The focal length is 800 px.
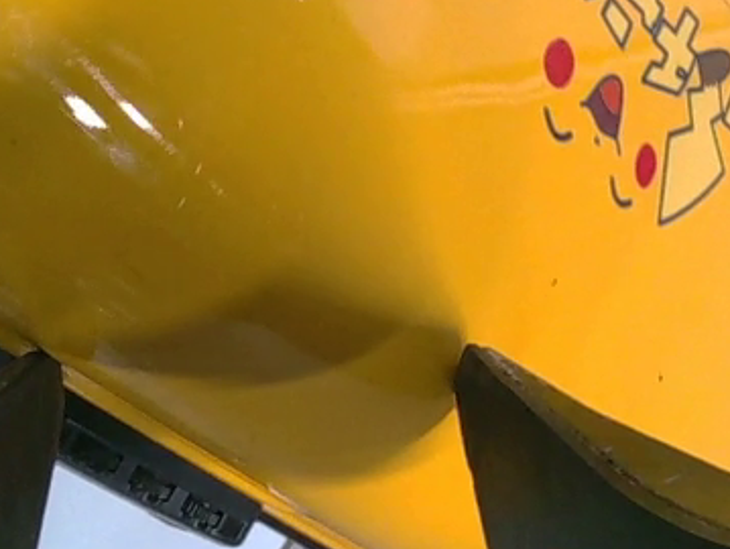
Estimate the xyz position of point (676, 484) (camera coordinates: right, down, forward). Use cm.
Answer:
(3.1, 2.1, 8.7)

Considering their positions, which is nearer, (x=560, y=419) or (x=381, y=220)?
(x=560, y=419)

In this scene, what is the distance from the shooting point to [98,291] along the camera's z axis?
12.2 cm

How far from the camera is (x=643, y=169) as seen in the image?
193mm

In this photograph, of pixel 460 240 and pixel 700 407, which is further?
pixel 700 407

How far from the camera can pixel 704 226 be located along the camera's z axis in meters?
0.21

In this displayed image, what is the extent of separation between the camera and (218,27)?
4.77 inches

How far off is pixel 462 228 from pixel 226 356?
0.05 metres

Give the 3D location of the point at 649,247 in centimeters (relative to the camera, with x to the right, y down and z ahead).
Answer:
(6.5, -0.7, 19.7)

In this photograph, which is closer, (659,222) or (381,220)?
(381,220)

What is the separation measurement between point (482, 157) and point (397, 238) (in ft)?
0.09

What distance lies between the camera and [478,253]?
0.16 meters

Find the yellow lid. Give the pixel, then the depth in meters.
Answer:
[275,141], 0.129 meters

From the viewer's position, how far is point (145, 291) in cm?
12.5

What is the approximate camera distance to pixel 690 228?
0.21 m

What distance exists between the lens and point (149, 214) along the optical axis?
0.397ft

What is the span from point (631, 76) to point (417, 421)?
3.64 inches

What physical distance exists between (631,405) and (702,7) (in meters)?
0.10
